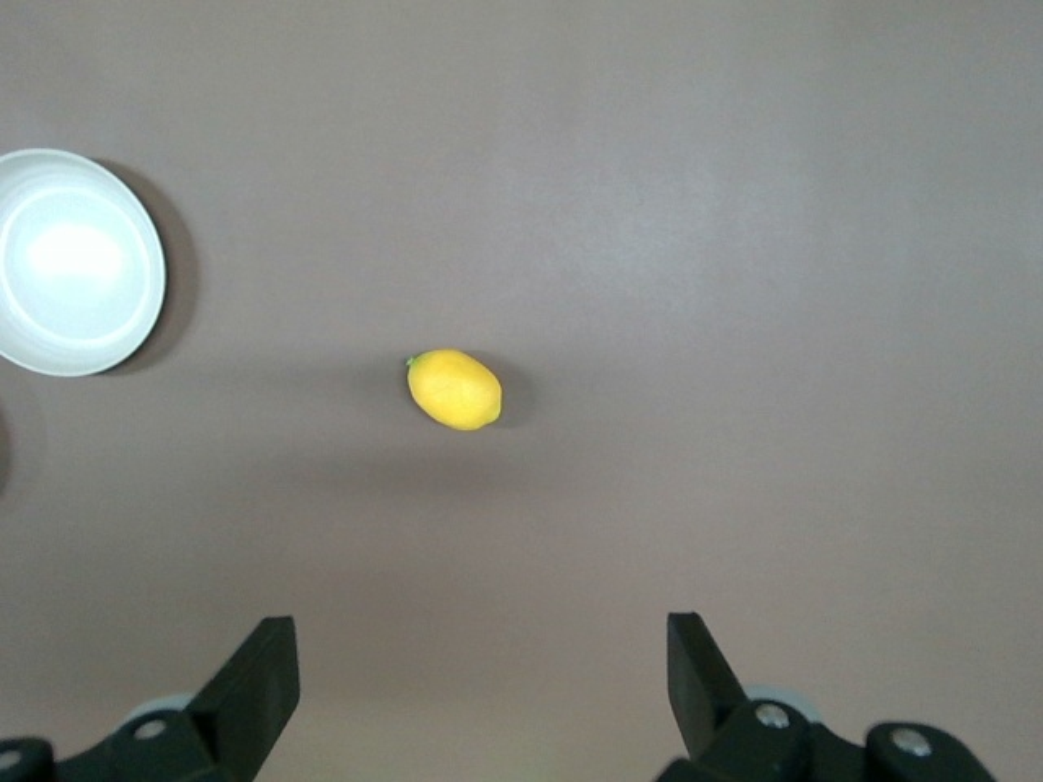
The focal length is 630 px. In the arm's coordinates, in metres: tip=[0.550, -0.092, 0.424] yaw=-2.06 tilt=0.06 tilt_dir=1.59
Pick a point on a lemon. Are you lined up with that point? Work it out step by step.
Lemon: pixel (453, 388)
Where the gripper would land: (535, 390)
Error right in the picture ≈ -0.067 m
Error up in the picture ≈ 0.009 m
Picture right, in the arm's axes = (cos(yaw), sin(yaw)) = (cos(-2.06), sin(-2.06)) = (-0.470, -0.883)
Picture up, in the arm's axes = (-sin(yaw), cos(yaw)) = (0.883, -0.470)
Move = error right × picture right + error up × picture up = -0.067 × (-0.470, -0.883) + 0.009 × (0.883, -0.470) = (0.039, 0.055) m
Target = tip + move = (0.550, -0.092) + (0.039, 0.055) = (0.589, -0.037) m
Length of the move = √(0.039² + 0.055²) = 0.067 m
Lined up (within 0.02 m)? 0.067 ≥ 0.02, so no
